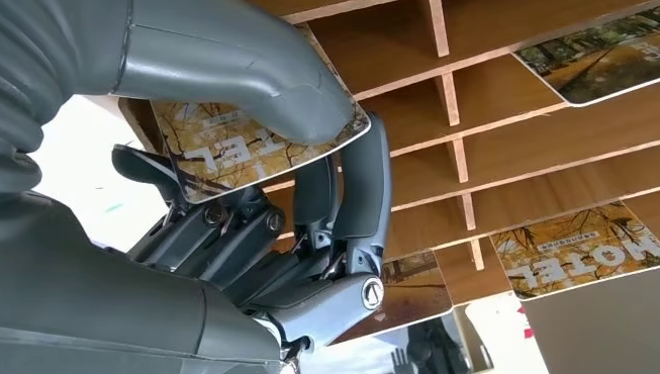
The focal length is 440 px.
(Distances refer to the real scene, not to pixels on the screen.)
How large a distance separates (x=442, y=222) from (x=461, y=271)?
3.0 cm

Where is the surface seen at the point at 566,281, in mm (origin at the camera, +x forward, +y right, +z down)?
(178, 99, 40)

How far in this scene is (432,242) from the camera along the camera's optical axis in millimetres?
199

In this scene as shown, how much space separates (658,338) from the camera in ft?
0.829

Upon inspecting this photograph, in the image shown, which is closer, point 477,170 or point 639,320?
point 477,170

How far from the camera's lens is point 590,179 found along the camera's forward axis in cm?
19.0

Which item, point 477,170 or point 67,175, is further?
point 67,175

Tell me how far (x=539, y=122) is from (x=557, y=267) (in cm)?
6.2

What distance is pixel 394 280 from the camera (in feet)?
0.712

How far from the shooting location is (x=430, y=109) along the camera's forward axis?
168mm

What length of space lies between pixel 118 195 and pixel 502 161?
9.08 inches

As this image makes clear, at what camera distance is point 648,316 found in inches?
10.32

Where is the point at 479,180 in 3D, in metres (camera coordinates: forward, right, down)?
(0.174, 0.061, -0.003)

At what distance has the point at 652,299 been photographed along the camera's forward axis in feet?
0.876

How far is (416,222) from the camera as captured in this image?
7.99 inches

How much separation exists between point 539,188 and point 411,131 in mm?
72

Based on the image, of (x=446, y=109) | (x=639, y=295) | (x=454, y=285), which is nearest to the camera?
(x=446, y=109)
